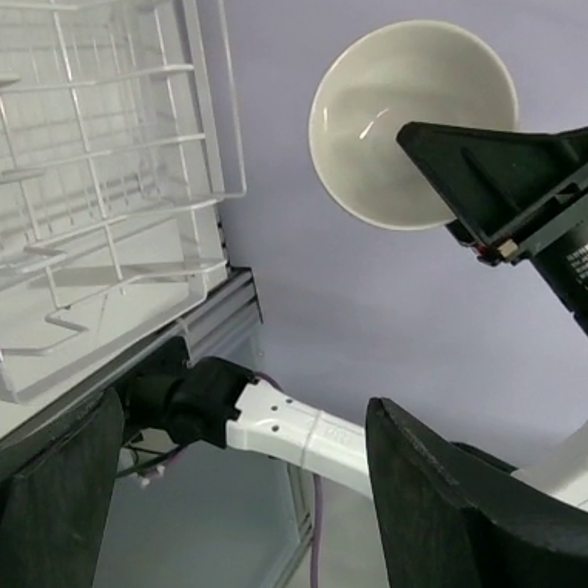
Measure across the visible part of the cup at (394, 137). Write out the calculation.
Actual size ~ 11.5 cm
Endpoints: (345, 210), (467, 31)
Apparent size = sqrt((467 - 345)**2 + (210 - 31)**2) = 217 px
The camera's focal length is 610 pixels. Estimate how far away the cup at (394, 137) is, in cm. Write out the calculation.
Distance from the camera = focal length * actual size / apparent size = 610 * 11.5 / 217 = 32.3 cm
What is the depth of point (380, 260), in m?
0.809
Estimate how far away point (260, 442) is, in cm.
59.4
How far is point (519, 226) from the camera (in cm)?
32.9
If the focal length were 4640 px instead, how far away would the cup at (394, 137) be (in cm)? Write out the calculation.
Distance from the camera = focal length * actual size / apparent size = 4640 * 11.5 / 217 = 245.9 cm
